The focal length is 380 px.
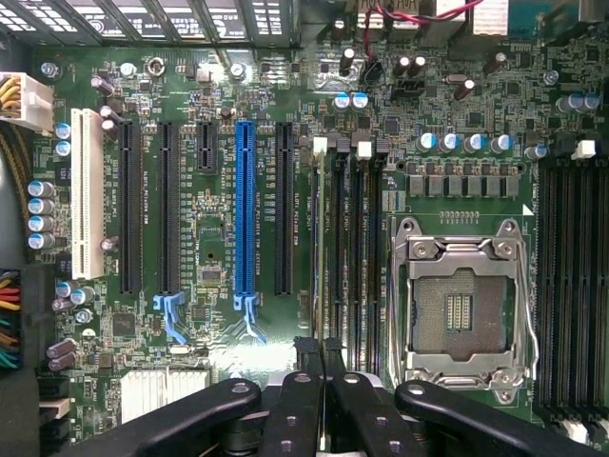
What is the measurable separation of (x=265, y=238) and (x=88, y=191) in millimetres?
93

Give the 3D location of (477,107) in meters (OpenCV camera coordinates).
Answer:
(0.096, -0.070, 0.206)

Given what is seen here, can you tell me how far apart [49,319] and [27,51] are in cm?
14.4

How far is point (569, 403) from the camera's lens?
0.21 meters

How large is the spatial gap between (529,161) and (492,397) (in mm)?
134

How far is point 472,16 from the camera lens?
0.17m

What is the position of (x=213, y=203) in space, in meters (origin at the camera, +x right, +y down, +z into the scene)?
(-0.049, -0.016, 0.204)

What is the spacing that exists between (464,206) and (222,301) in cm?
14.4

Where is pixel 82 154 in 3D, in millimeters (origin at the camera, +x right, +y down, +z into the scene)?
(-113, -40, 190)

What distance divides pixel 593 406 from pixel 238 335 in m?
0.20

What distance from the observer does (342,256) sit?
205 mm

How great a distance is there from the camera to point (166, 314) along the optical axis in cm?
19.1

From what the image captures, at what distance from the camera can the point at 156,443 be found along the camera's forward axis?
0.240ft

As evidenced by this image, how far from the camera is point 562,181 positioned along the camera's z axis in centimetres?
20.5

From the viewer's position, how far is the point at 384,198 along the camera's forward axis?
0.21 m

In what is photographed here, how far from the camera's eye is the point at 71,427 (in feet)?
0.67

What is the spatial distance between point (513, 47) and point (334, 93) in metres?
0.10

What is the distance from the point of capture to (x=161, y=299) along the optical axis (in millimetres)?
192
